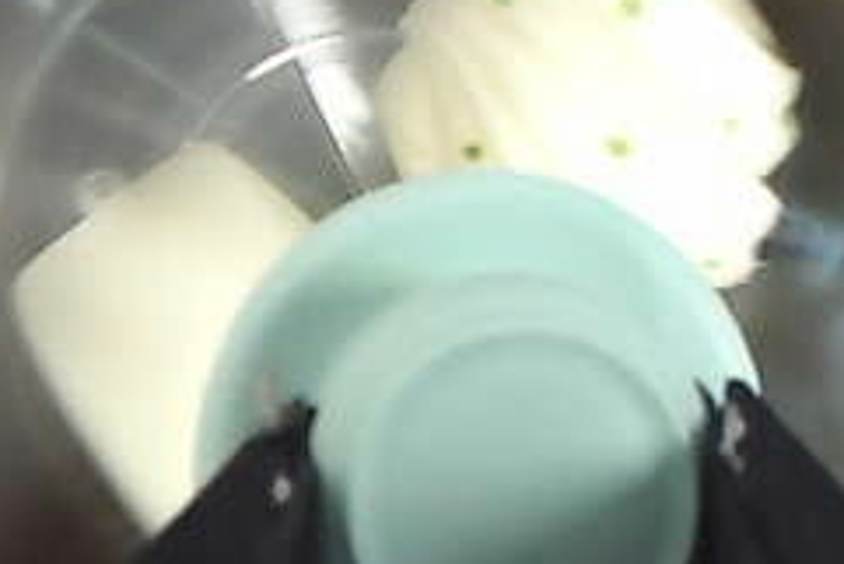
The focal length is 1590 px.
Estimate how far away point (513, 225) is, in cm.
12.1
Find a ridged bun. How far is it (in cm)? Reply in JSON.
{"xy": [590, 82], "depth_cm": 17.7}
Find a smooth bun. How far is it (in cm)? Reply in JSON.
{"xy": [145, 320], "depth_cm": 18.7}
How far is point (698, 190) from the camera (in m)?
0.176
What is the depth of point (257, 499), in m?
0.102
